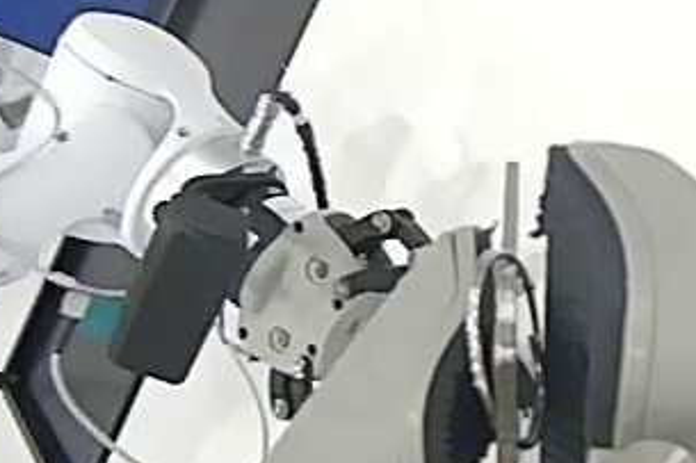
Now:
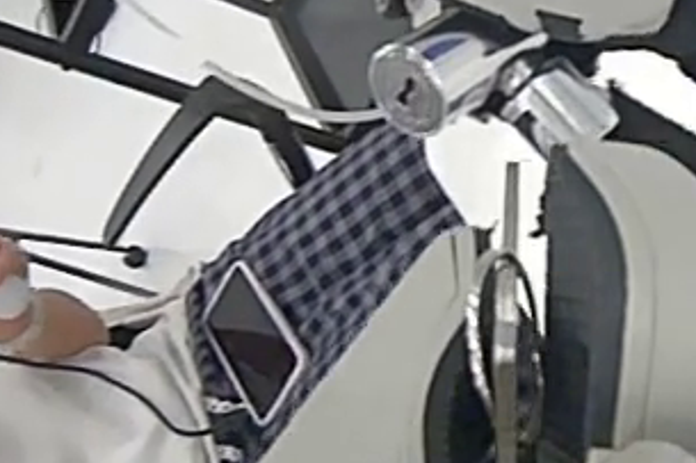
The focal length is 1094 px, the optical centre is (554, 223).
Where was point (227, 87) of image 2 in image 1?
out of view
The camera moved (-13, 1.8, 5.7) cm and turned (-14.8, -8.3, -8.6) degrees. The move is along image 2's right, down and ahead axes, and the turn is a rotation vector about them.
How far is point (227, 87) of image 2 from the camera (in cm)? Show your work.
In image 1: out of view, so can't triangulate
Depth by eye ≈ 108.1 cm
